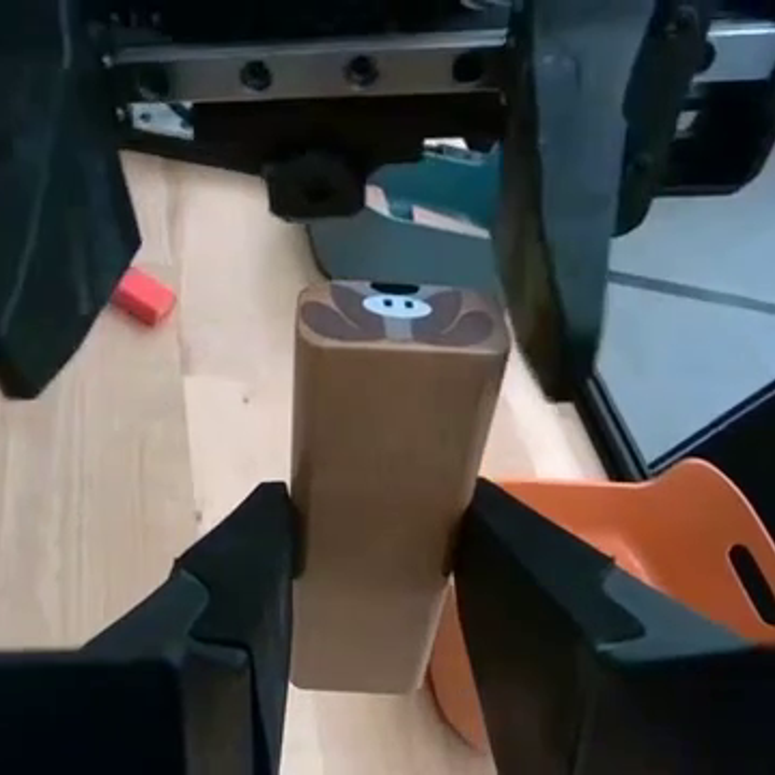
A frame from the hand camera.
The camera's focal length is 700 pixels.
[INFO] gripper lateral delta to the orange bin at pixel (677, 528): 8.6 inches right
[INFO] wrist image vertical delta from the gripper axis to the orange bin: 6.8 inches down
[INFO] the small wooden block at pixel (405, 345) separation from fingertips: 1.4 inches
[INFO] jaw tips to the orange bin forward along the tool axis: 10.7 inches
